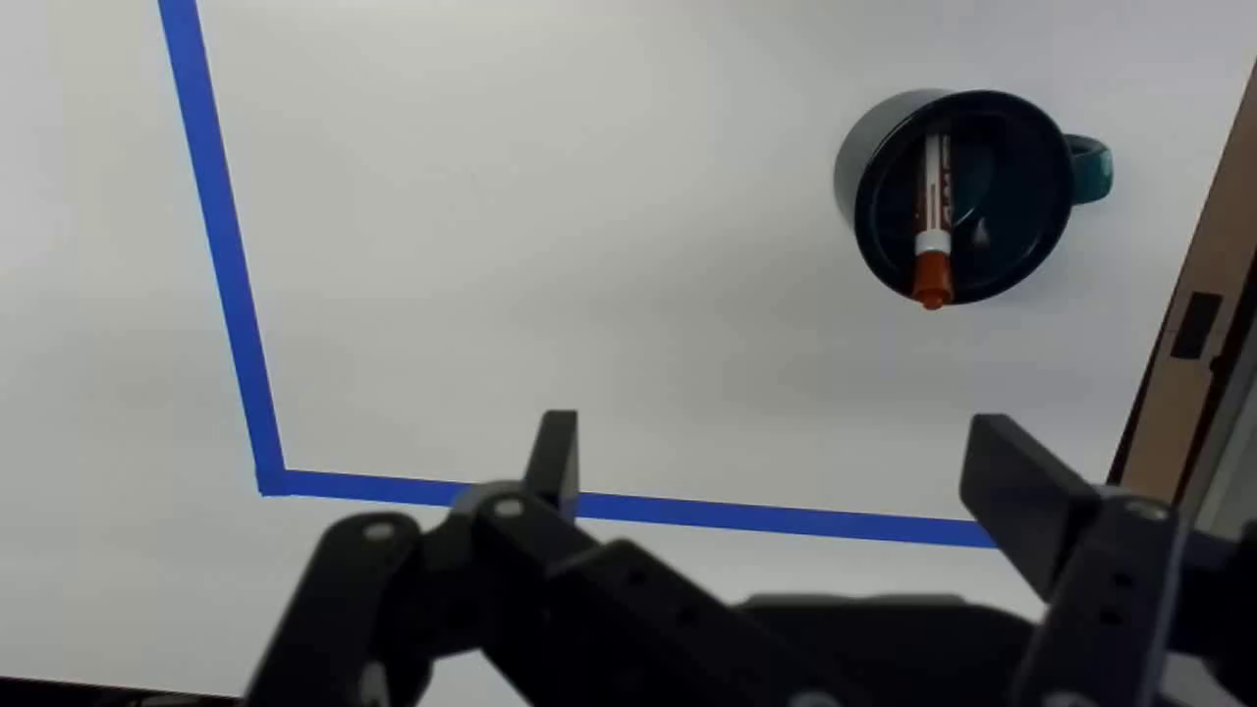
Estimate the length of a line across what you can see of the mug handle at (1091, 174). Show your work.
Real span ≈ 3.4 cm
Edge pixels: (1087, 137), (1095, 201)
Span in pixels = √((1095 − 1087)² + (201 − 137)²) = 64 px
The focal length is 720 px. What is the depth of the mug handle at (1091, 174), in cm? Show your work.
Distance from the camera = focal length × real span / span in pixels = 720 × 3.4 / 64 = 38.2 cm
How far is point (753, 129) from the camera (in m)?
0.430
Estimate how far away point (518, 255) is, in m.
0.477
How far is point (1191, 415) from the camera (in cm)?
118.7
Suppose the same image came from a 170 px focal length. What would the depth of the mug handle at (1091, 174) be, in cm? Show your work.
Distance from the camera = focal length × real span / span in pixels = 170 × 3.4 / 64 = 9.0 cm
